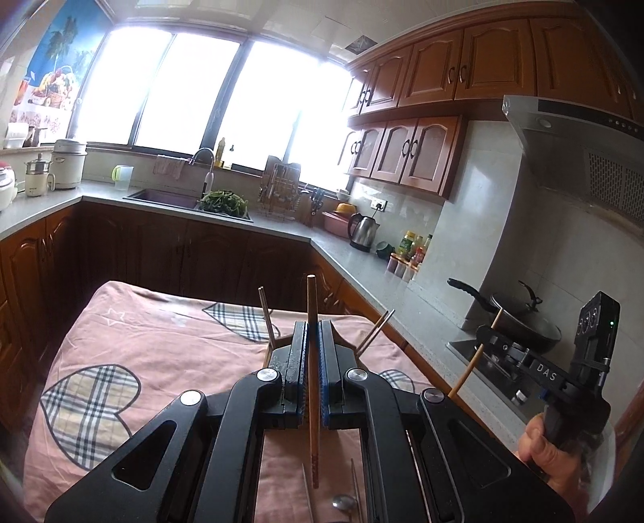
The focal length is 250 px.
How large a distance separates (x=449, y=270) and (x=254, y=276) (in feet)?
3.467

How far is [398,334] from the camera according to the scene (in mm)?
729

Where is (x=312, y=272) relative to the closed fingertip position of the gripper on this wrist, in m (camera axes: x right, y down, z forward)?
(0.013, 0.010, 1.245)

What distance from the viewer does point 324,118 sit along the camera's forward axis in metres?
1.934

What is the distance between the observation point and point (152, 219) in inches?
44.23

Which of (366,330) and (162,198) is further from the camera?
(162,198)

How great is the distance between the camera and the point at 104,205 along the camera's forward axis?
983mm

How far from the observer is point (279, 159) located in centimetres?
168.5

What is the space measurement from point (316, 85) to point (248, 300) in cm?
187.3

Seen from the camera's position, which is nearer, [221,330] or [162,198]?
[221,330]

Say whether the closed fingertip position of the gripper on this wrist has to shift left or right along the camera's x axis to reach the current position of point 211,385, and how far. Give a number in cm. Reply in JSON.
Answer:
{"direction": "left", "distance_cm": 16.9}

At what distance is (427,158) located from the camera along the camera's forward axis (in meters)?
1.054

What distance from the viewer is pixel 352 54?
1479mm

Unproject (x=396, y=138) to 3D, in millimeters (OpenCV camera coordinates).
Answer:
(516, -744, 1283)

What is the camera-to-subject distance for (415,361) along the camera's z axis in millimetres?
647

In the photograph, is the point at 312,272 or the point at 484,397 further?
the point at 312,272

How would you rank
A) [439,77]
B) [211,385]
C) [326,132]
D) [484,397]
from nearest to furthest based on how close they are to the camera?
[211,385] → [484,397] → [439,77] → [326,132]

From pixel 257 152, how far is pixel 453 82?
1.552 m

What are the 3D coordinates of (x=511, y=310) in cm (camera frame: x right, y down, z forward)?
(61.7, 14.3, 56.6)

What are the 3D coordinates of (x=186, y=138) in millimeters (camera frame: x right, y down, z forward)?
(-983, -1001, 1634)

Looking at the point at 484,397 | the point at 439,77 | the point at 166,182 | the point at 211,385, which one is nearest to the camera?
the point at 211,385

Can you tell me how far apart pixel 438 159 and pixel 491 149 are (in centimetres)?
27.8

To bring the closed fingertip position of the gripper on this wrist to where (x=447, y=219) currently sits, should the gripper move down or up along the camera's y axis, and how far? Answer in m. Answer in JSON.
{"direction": "up", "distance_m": 0.231}

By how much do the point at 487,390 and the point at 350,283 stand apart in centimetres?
69.2

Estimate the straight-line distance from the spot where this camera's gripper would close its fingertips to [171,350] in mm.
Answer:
403

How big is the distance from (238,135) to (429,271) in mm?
1709

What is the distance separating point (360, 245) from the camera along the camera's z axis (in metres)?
1.619
